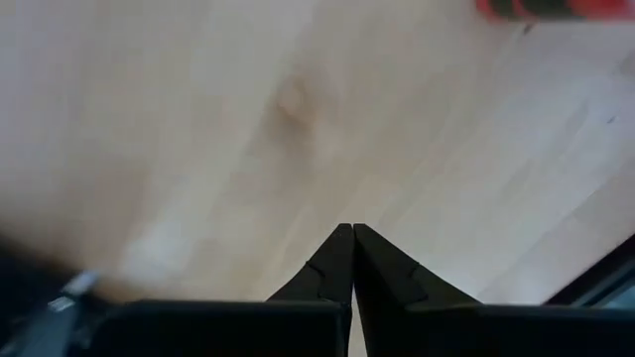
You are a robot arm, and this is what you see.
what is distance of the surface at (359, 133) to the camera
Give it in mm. 176 mm.
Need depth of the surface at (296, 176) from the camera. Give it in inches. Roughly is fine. 7 in.
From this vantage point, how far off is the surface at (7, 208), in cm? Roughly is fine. 21 cm.
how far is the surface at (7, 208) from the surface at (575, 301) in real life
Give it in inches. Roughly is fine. 15 in.
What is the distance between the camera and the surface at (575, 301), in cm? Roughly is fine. 22 cm.
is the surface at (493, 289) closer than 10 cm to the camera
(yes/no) No.
